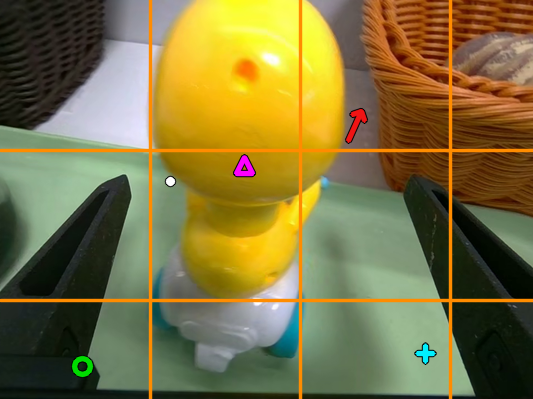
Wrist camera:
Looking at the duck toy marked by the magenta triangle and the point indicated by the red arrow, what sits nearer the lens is the duck toy marked by the magenta triangle.
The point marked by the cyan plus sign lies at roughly 6.2 inches from the camera.
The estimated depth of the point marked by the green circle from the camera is 2.3 inches.
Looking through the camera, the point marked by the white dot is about 8.6 inches away.
